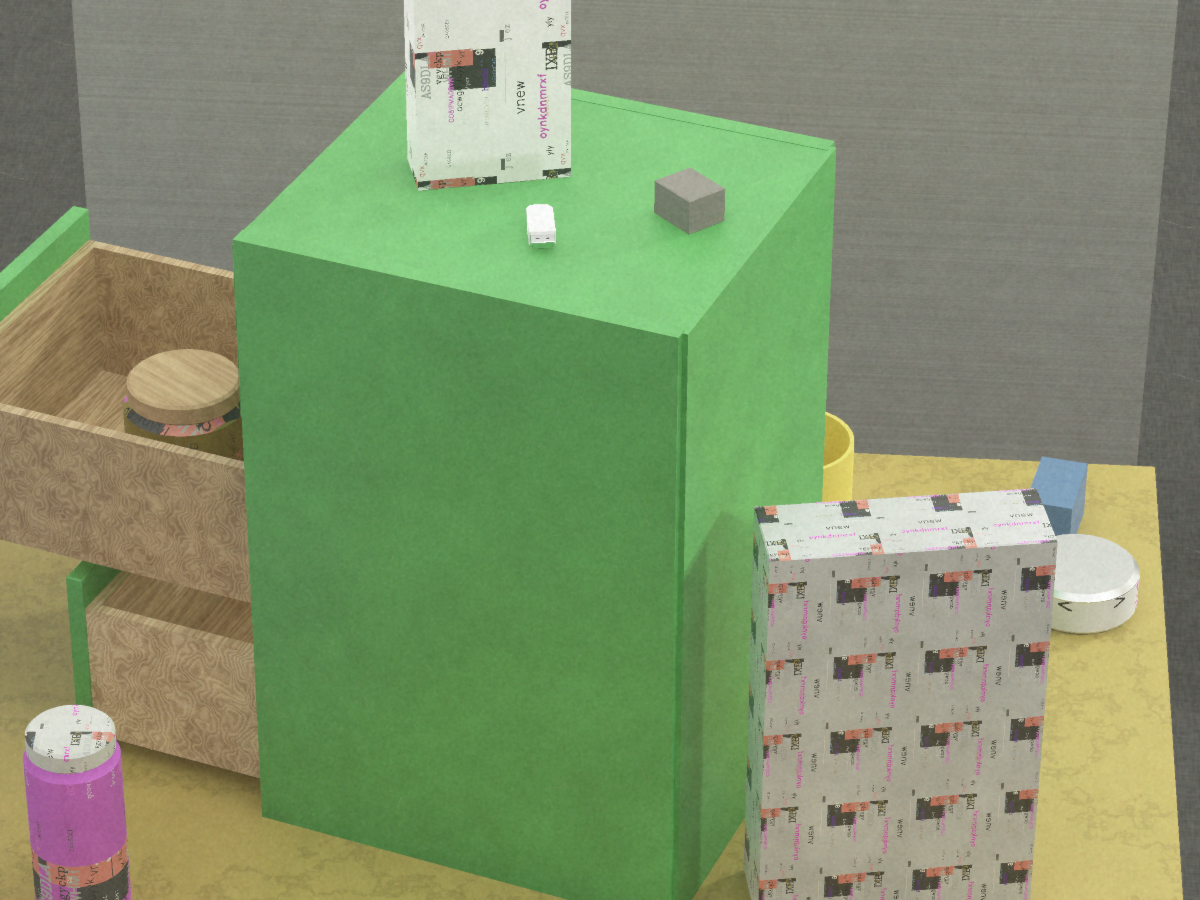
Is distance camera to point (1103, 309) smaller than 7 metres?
Yes
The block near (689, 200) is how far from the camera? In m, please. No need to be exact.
2.5
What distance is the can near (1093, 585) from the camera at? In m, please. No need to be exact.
2.9
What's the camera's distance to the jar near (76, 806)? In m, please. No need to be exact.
2.5
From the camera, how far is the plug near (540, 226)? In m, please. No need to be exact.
2.5
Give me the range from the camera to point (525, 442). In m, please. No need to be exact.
2.5
